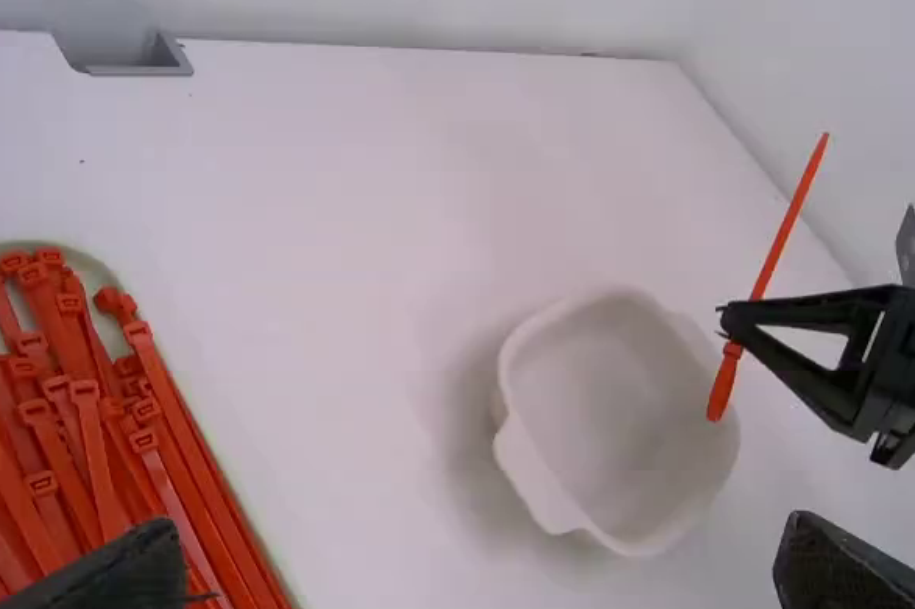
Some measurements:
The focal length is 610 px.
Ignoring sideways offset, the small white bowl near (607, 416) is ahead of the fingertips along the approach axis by 0.270 m.
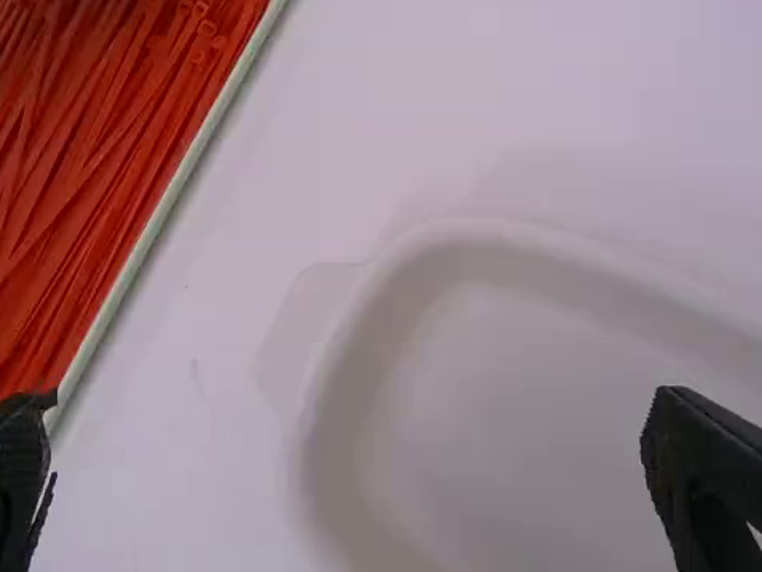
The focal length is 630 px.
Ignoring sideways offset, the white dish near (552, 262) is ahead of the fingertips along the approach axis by 0.128 m.
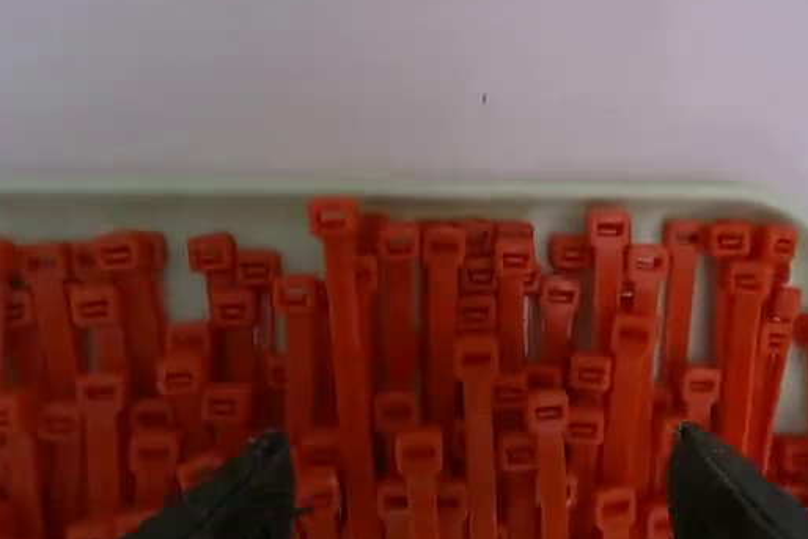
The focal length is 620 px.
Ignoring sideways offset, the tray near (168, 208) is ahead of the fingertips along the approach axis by 0.055 m.
